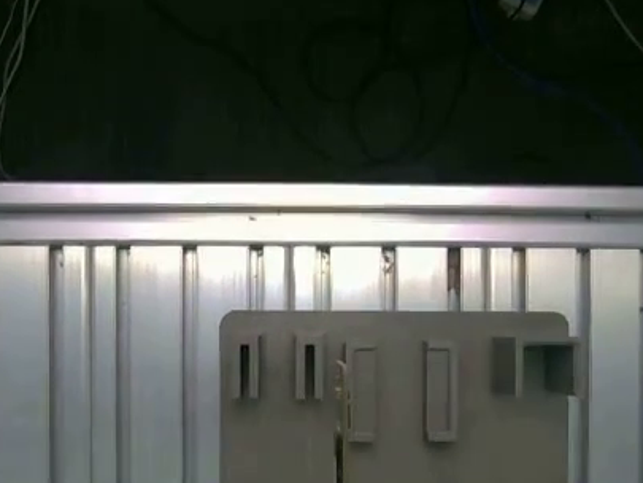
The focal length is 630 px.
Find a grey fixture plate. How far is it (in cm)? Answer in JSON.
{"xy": [458, 452], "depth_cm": 37.3}
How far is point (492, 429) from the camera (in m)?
0.373
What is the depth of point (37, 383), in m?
0.374
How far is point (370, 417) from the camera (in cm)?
36.3
